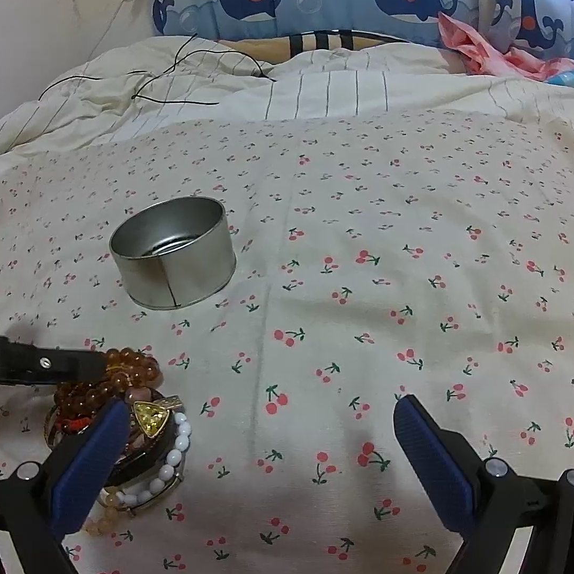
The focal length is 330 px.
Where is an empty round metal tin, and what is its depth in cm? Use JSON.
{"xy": [176, 263], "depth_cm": 22.1}
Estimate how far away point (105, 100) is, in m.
0.644
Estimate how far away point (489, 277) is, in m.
0.194
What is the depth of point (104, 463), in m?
0.084
